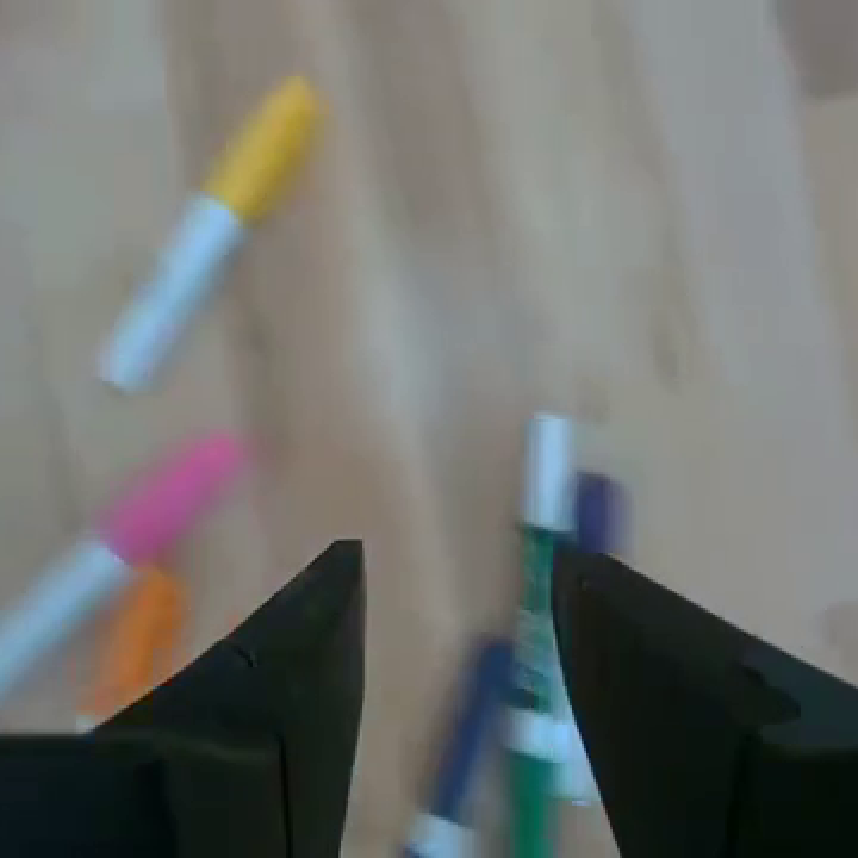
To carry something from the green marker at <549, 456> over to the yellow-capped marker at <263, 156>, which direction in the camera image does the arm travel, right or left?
left
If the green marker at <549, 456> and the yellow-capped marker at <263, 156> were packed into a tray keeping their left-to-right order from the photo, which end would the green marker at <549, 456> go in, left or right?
right
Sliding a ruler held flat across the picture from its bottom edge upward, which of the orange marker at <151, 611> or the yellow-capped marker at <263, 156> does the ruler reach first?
the orange marker
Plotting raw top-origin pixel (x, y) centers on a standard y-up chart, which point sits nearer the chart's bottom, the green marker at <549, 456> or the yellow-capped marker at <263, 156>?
the yellow-capped marker
